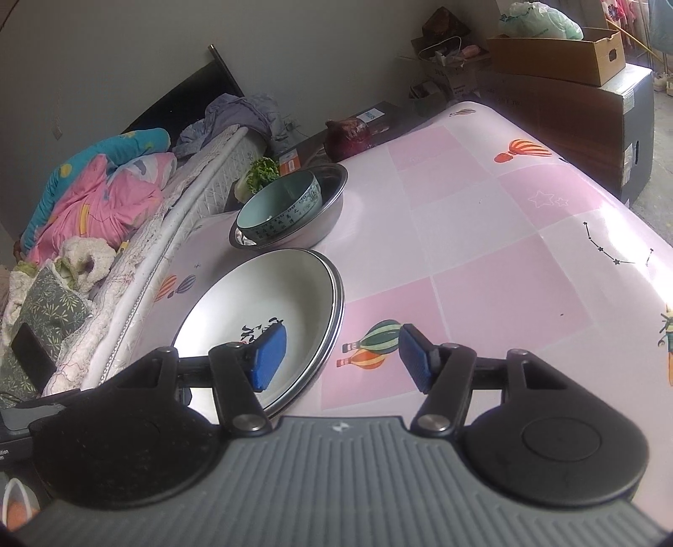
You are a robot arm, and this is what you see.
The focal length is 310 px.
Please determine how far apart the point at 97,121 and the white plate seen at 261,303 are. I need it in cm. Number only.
227.2

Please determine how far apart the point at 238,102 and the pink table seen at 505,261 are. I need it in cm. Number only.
160.8

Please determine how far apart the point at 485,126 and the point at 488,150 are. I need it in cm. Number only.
8.9

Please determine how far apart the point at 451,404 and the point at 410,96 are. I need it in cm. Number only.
171.9

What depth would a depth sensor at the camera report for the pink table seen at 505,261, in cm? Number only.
22.8

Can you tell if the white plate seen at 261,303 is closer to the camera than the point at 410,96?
Yes

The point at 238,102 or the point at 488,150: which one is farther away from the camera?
point at 238,102

